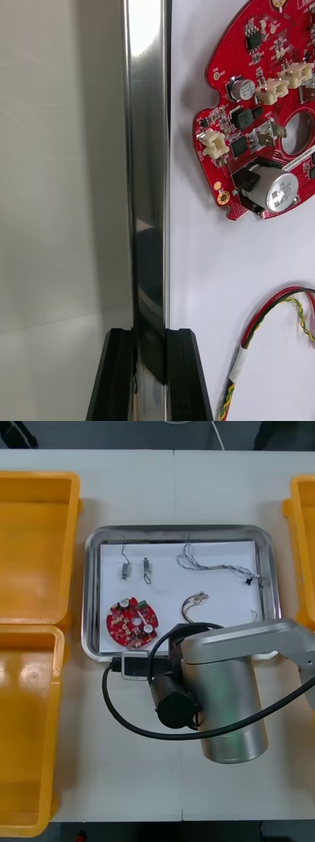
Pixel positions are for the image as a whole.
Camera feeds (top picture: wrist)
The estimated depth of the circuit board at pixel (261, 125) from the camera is 12.7 cm.
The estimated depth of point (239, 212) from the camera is 14.5 cm.
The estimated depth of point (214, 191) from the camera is 13.1 cm.
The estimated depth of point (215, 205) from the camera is 14.6 cm.
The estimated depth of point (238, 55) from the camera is 10.9 cm.
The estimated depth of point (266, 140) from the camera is 12.9 cm.
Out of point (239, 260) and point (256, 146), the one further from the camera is point (239, 260).
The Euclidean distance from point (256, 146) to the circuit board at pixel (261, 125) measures 1.0 cm.
